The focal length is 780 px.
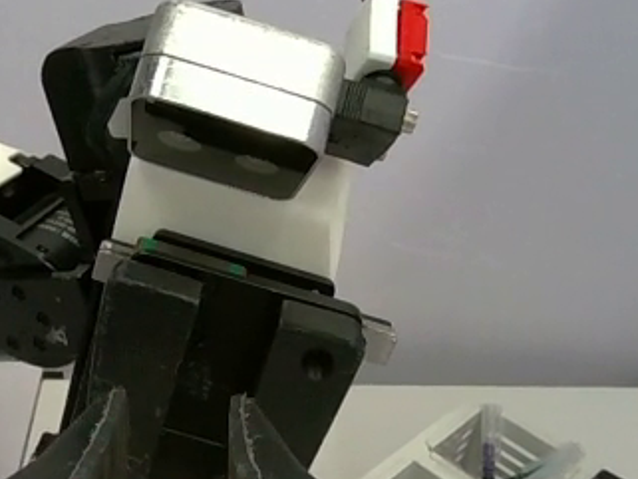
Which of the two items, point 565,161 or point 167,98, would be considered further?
point 565,161

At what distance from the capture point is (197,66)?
0.538 ft

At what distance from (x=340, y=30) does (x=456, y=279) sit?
11.61 inches

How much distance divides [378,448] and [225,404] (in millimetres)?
536

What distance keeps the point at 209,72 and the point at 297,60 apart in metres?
0.018

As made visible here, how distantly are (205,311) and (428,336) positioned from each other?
0.718 metres

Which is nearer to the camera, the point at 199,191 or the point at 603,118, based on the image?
the point at 199,191

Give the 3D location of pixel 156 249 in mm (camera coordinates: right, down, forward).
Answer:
(-38, 2, 178)

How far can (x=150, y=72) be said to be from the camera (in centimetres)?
16.4

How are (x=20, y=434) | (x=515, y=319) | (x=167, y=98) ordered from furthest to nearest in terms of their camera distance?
1. (x=515, y=319)
2. (x=20, y=434)
3. (x=167, y=98)

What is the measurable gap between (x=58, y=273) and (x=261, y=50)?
0.135 metres

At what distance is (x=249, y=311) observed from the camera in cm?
18.2

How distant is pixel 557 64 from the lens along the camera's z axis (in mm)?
735

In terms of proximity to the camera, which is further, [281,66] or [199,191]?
[199,191]

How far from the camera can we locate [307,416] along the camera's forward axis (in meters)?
0.179

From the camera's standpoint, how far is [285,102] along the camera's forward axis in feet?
0.542

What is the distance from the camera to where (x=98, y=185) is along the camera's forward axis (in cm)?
26.5

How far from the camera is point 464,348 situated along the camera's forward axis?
89.4 centimetres

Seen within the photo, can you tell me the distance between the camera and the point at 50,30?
0.649 meters

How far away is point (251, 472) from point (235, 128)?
8.3cm

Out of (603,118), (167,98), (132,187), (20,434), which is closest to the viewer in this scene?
(167,98)

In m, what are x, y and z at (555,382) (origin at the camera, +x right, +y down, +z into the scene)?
(0.273, 0.168, 0.938)

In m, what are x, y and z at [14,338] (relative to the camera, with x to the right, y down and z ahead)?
(-0.117, 0.038, 0.286)
